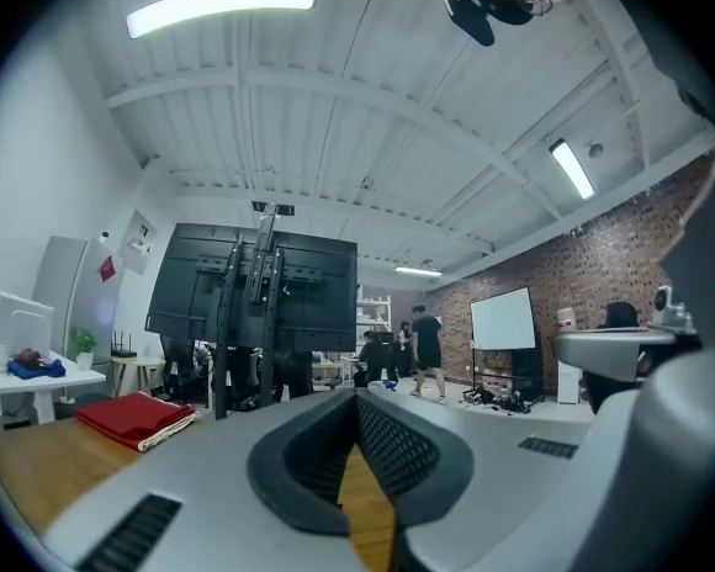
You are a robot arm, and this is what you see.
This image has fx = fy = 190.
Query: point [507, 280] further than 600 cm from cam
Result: no
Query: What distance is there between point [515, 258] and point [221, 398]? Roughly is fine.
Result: 478 cm
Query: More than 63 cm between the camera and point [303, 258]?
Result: yes
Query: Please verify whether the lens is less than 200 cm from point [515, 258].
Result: no
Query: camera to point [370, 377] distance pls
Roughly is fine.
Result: 263 cm
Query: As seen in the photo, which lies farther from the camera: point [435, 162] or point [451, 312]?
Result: point [451, 312]
